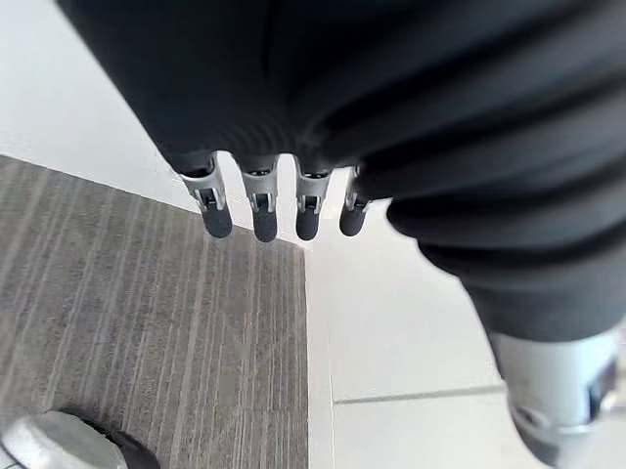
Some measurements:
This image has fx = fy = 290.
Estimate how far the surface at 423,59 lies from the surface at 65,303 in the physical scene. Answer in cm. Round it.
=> Looks like 64 cm.
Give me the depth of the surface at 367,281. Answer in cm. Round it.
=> It's roughly 59 cm from the lens.
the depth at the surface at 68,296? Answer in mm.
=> Looks like 505 mm.
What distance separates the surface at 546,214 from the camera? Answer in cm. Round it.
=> It's 6 cm away.
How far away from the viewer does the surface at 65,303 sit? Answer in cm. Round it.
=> I'd say 50 cm.
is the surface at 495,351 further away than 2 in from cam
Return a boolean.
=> true
